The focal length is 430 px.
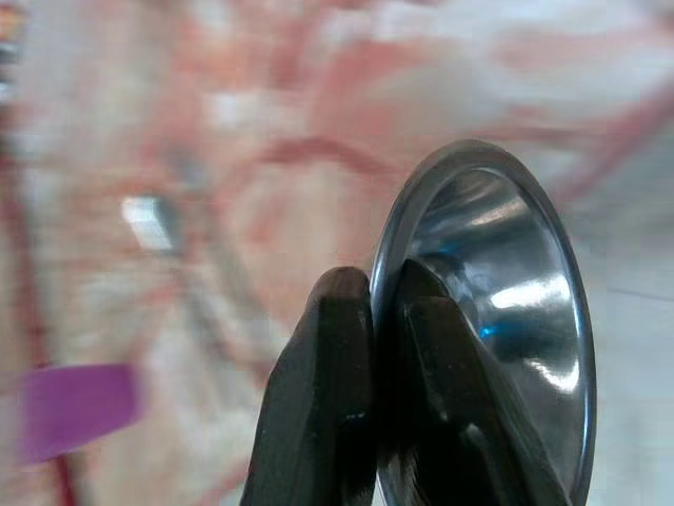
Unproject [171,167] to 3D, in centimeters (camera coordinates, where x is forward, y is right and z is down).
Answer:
(29.7, -11.7, -6.0)

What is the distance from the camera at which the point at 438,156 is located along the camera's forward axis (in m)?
0.095

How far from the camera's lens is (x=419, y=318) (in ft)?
0.226

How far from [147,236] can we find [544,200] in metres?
0.280

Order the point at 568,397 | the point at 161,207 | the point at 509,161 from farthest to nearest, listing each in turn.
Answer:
1. the point at 161,207
2. the point at 568,397
3. the point at 509,161

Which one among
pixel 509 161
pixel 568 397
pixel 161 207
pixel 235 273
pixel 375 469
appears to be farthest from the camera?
pixel 161 207

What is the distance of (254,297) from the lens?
0.805ft

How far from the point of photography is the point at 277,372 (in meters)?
0.065

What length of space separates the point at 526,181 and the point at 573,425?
78mm

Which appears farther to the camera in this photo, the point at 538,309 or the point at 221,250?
the point at 221,250

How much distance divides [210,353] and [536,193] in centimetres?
20.7

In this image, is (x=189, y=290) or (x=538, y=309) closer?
(x=538, y=309)

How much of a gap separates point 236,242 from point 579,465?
19.5 cm

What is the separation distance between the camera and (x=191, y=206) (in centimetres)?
27.4

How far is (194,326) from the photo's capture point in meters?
0.271

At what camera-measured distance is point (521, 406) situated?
0.197ft

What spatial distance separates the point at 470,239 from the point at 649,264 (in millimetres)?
922

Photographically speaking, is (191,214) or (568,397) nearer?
(568,397)

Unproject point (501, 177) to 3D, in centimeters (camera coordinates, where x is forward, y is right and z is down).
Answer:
(11.8, 4.5, -2.1)

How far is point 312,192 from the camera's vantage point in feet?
0.784

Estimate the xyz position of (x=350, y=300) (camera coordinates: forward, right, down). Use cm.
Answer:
(7.2, 0.2, 0.8)

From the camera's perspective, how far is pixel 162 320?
302mm

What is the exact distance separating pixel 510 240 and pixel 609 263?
0.894 meters
